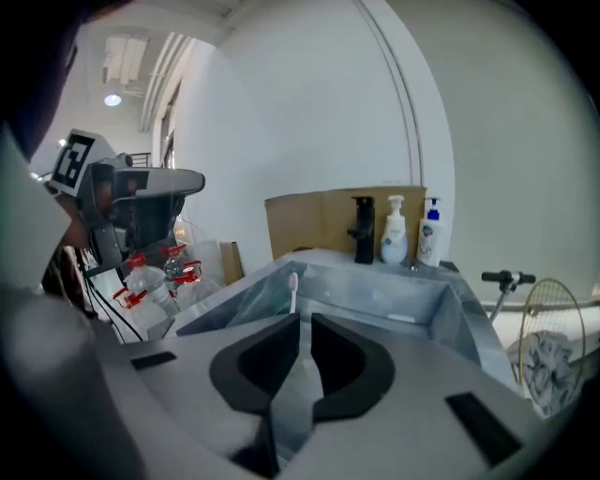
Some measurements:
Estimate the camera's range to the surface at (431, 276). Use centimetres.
The camera is 24.8 centimetres from the surface at (431, 276).
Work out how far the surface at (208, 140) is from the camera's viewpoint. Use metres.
Its depth is about 0.793 metres.
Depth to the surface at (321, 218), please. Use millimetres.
The depth is 493 millimetres.
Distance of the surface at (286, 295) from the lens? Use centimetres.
Depth: 42.6 centimetres.
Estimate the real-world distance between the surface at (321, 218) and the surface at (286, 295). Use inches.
It's about 11.2 inches.
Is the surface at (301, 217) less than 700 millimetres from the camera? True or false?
true
